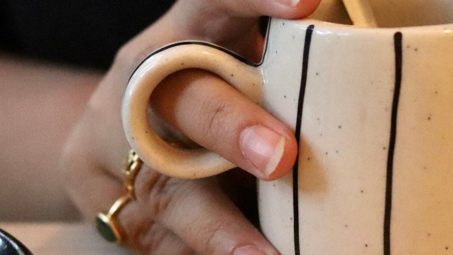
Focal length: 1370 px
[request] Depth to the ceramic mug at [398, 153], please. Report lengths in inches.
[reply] 12.9 in
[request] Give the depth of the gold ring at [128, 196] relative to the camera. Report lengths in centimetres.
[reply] 40.2 cm
